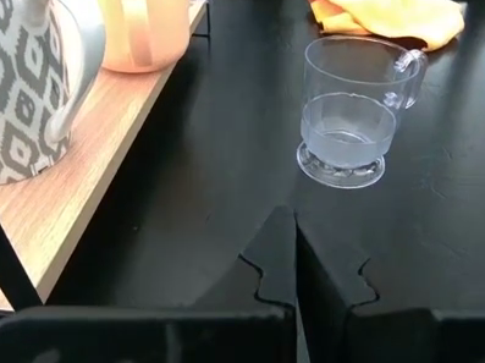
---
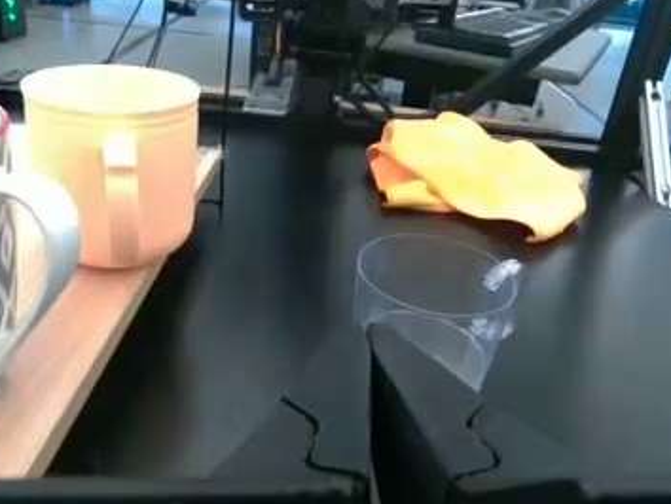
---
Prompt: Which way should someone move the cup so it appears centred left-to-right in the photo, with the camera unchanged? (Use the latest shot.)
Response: right

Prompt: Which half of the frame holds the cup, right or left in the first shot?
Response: right

